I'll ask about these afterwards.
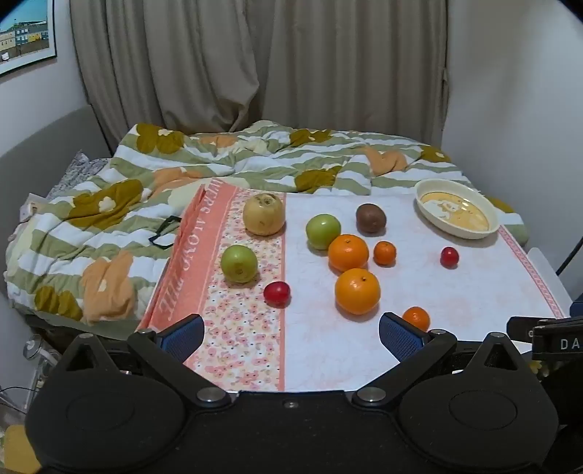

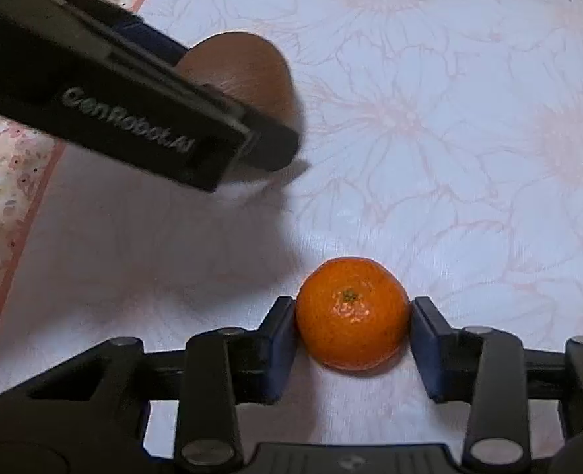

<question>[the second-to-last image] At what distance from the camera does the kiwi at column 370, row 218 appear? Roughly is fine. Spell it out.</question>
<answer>Forty-three centimetres.</answer>
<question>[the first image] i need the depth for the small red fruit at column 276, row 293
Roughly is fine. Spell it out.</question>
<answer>Thirty-four centimetres.</answer>
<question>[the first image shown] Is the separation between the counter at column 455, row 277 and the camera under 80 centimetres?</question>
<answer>Yes.</answer>
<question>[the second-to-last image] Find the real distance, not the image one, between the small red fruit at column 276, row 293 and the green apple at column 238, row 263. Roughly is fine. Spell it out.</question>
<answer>Six centimetres.</answer>
